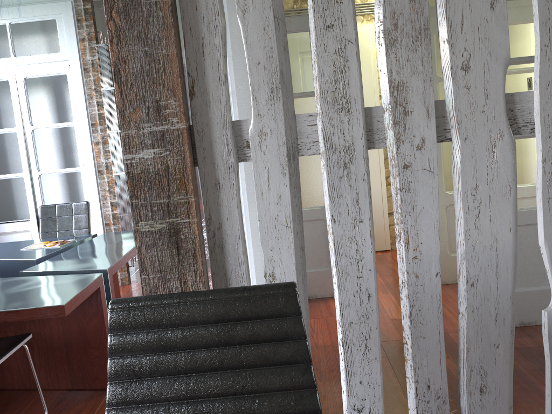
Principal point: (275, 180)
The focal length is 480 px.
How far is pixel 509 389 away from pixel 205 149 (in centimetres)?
113

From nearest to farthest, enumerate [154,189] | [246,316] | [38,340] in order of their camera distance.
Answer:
[246,316]
[154,189]
[38,340]

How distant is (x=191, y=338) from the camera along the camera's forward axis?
1.03 meters

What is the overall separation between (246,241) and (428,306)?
636mm

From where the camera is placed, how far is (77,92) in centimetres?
445

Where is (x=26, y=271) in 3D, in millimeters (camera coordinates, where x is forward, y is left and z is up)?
(2877, 1506, -549)

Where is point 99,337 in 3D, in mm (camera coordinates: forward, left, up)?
(2651, 981, -874)

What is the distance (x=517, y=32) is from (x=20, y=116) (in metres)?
5.16

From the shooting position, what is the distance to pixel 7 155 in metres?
4.88

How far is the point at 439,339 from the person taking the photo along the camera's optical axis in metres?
1.39

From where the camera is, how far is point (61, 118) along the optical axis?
15.9 ft

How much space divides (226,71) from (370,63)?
366cm

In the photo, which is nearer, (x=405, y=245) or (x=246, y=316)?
(x=246, y=316)

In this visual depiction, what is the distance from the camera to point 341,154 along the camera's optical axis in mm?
1333

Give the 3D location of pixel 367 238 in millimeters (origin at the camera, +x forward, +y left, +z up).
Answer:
(1357, -260, -166)

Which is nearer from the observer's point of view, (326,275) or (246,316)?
(246,316)

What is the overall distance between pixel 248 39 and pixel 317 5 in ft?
0.68

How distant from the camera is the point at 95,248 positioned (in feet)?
11.0

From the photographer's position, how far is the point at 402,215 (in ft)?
4.42

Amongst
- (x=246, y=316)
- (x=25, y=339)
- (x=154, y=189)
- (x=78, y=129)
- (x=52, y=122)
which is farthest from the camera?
(x=52, y=122)

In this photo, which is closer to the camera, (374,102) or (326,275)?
(326,275)

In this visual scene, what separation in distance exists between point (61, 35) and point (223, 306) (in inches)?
164

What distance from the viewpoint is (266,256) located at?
4.47 ft
